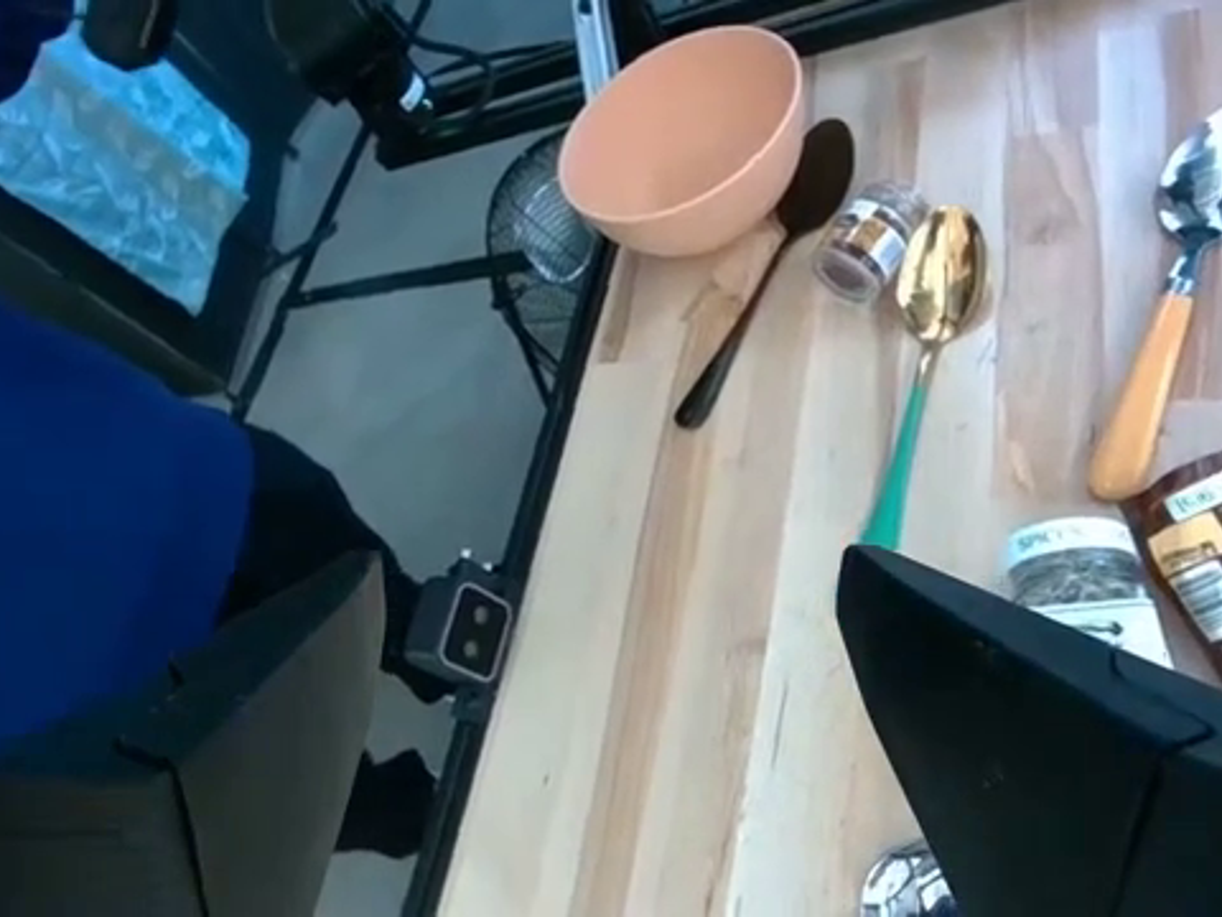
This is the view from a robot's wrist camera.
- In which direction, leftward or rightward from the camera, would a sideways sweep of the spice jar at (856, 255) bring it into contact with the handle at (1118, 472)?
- Rightward.
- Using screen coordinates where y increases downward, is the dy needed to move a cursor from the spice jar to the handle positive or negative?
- Positive.
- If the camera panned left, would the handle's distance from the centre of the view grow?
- Yes.
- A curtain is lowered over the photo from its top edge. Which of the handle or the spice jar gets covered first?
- The spice jar.
